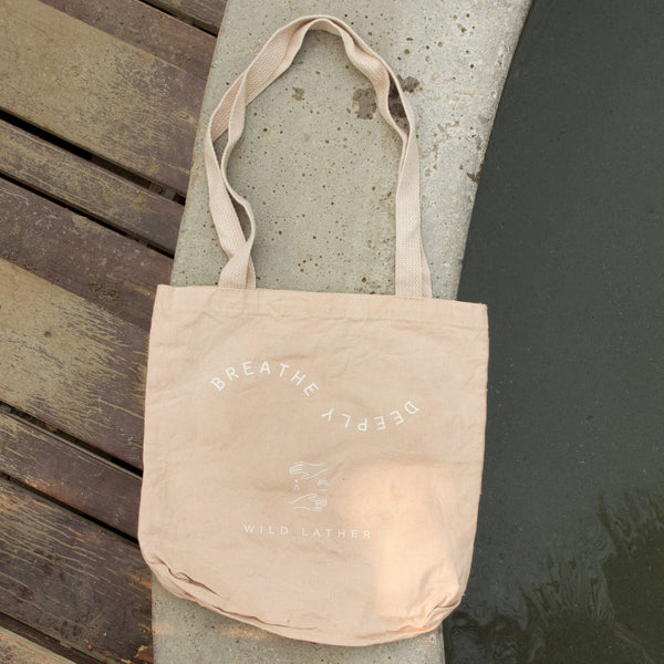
Operator: Would a ruler show the canvas tote bag located at (315, 423) as wider than 0.2 m? Answer yes or no.
Robot: yes
Operator: How much does the canvas tote bag located at (315, 423) measure along its longest side?
Robot: about 0.677 m
Operator: How far is the tote bag strap located at (235, 126) located from the canvas tote bag located at (315, 423)?
Robot: about 0.352 m
